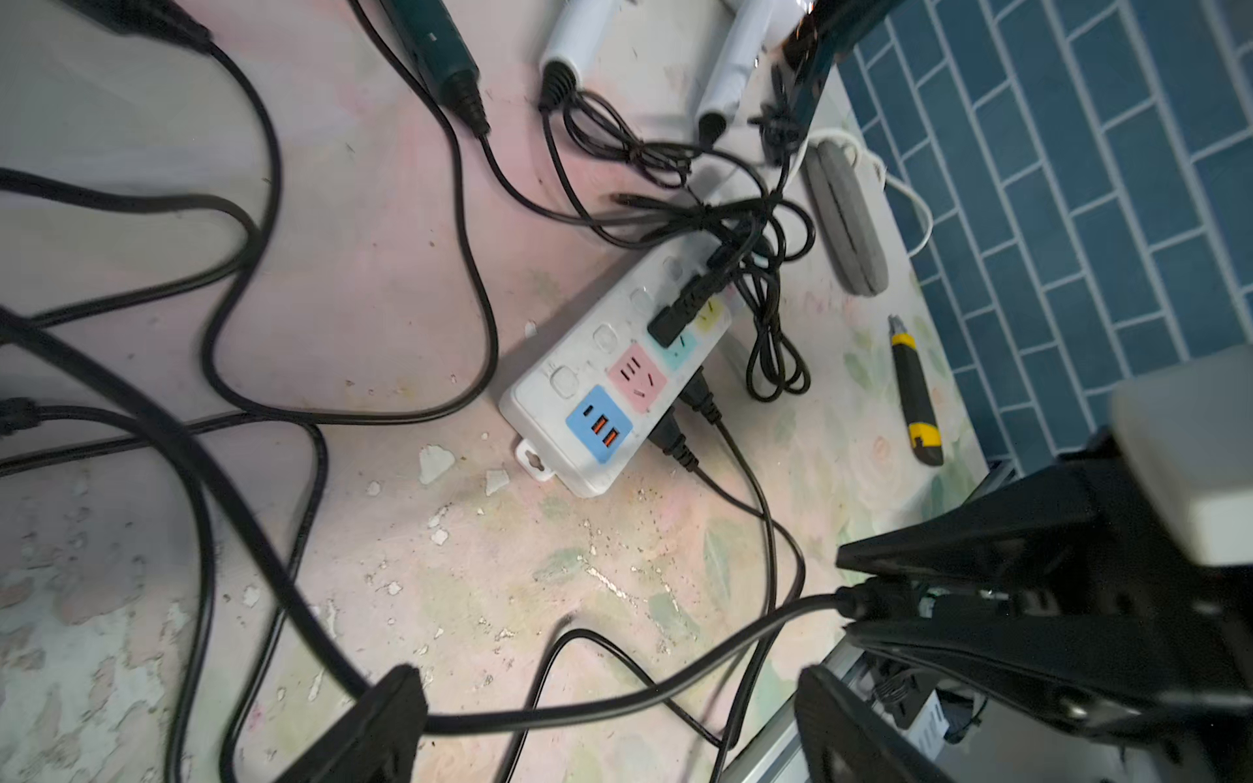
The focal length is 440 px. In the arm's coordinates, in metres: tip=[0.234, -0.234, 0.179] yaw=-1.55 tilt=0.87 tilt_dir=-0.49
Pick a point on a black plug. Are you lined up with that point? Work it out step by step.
Black plug: at (667, 436)
Where the gripper would land if it went straight down: (458, 595)
Offset right in the picture ≈ 0.123 m
Offset up in the picture ≈ 0.088 m
Picture right, in the arm's axes = (cos(yaw), sin(yaw)) = (cos(-1.55), sin(-1.55)) = (0.021, -1.000)
Picture up, in the arm's axes = (-sin(yaw), cos(yaw)) = (1.000, 0.021)
Move = offset right · picture right + offset up · picture up = 0.123 · (0.021, -1.000) + 0.088 · (1.000, 0.021) = (0.091, -0.121) m
New position = tip + move = (0.234, -0.234) + (0.091, -0.121) = (0.325, -0.355) m
Distance to move = √(0.091² + (-0.121)²) = 0.151 m
Lined up (within 0.02 m)? 0.151 ≥ 0.02, so no
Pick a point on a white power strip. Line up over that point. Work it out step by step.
White power strip: at (585, 406)
Where the gripper would land if it went straight down: (458, 595)
Offset right in the picture ≈ 0.056 m
Offset up in the picture ≈ 0.096 m
Picture right, in the arm's axes = (cos(yaw), sin(yaw)) = (cos(-1.55), sin(-1.55)) = (0.021, -1.000)
Picture up, in the arm's axes = (-sin(yaw), cos(yaw)) = (1.000, 0.021)
Move = offset right · picture right + offset up · picture up = 0.056 · (0.021, -1.000) + 0.096 · (1.000, 0.021) = (0.097, -0.054) m
New position = tip + move = (0.234, -0.234) + (0.097, -0.054) = (0.331, -0.288) m
Distance to move = √(0.097² + (-0.054)²) = 0.111 m
Lined up before the move (within 0.02 m)? 0.111 ≥ 0.02, so no
